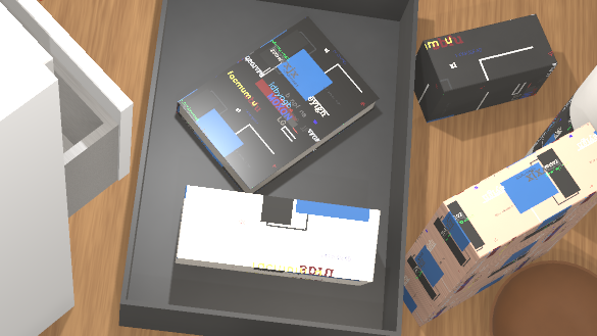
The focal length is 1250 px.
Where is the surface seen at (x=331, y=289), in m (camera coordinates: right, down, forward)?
(0.032, 0.121, 1.242)

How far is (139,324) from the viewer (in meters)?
1.189

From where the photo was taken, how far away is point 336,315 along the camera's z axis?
123.3cm

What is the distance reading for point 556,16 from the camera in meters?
1.407

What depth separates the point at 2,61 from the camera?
75.9cm

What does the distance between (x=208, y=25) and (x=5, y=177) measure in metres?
0.550

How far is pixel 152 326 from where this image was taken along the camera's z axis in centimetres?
119.2

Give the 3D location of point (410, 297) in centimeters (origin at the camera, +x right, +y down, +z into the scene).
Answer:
(11.0, 12.7, 122.8)

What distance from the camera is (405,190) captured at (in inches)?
47.86

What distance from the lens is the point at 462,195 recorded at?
1.065 meters

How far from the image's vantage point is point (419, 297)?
3.959 ft

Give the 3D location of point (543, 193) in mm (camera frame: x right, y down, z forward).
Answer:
(211, 22, 1076)

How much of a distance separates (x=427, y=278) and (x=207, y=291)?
0.711 ft

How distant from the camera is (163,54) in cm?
131.5
